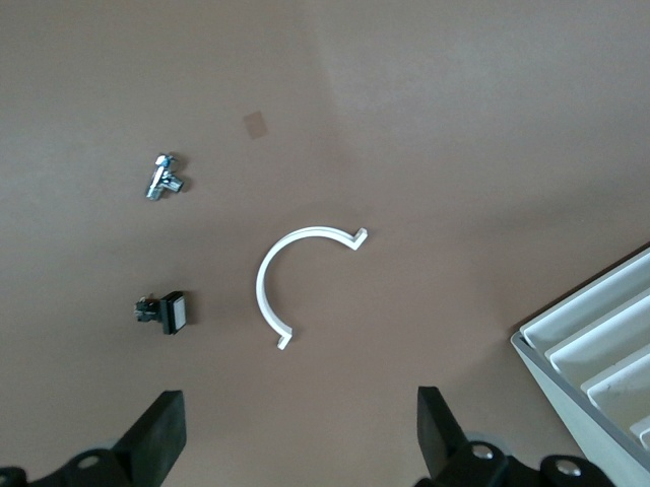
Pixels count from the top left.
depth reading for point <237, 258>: 52.4 centimetres
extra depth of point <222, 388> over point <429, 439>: 43.8 centimetres
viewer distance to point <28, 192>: 49.1 centimetres
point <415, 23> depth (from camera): 46.6 centimetres
